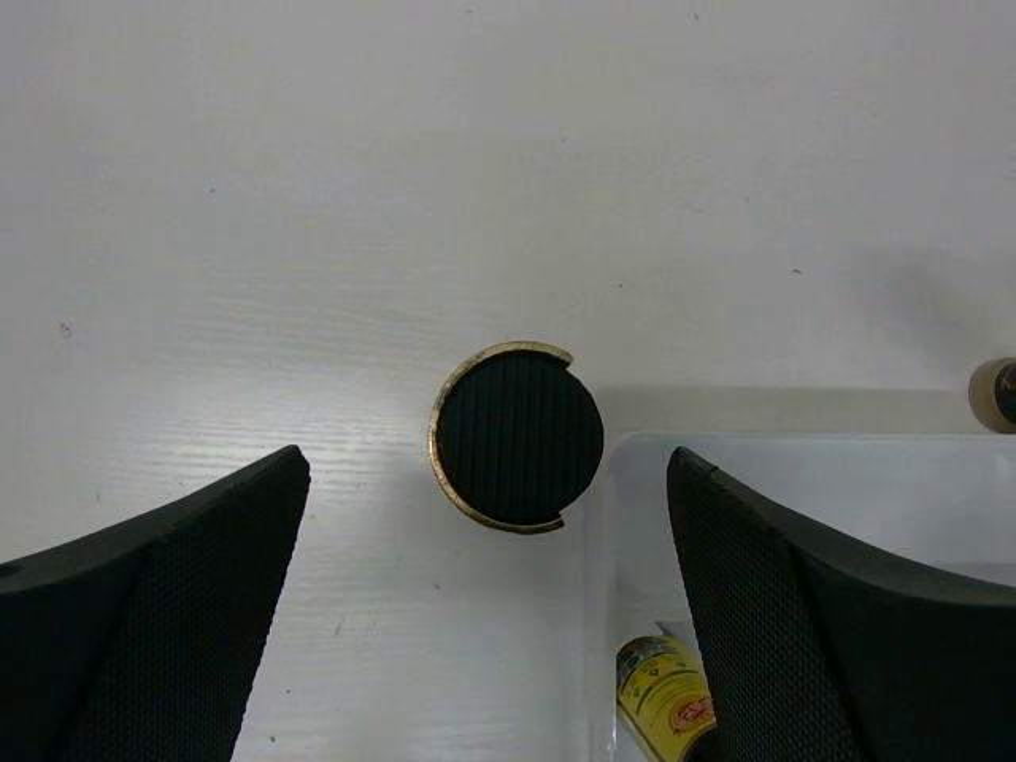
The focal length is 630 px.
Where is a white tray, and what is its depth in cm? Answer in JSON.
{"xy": [929, 499], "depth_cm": 31.9}
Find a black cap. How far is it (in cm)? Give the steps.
Location: (516, 427)
Edge pixels: (515, 342), (515, 531)
Size in the image = 531 - 342 = 189 px
Physical size ≈ 4.2 cm
Depth = focal length × physical size / size in the image = 630 × 4.2 / 189 = 14.0 cm
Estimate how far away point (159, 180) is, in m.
0.307
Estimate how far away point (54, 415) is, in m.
0.293
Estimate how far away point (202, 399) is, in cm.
29.9
